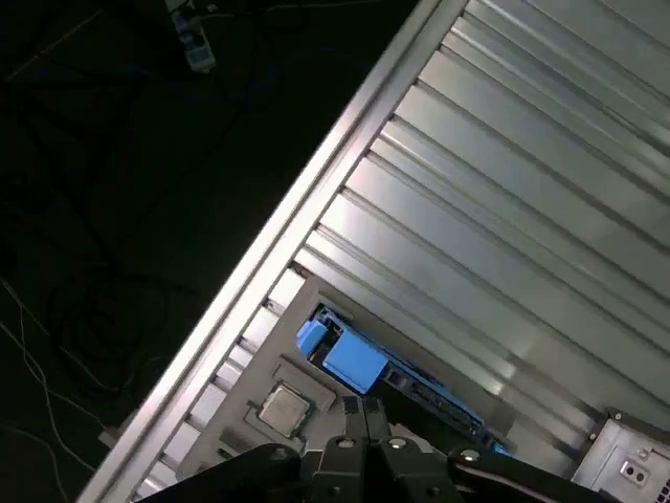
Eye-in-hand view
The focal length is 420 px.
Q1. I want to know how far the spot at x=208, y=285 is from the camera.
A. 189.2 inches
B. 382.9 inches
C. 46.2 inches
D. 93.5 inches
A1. C. 46.2 inches

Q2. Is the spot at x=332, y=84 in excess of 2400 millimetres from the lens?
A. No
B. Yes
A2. A. No

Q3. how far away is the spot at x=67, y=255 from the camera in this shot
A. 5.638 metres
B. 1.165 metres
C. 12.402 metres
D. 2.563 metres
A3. B. 1.165 metres

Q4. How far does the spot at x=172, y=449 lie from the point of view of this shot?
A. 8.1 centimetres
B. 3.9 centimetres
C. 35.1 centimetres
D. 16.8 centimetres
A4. C. 35.1 centimetres

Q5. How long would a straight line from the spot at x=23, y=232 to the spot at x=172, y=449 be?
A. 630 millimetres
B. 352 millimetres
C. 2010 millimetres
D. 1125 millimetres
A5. D. 1125 millimetres

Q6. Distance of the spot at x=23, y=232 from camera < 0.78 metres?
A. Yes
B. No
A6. B. No

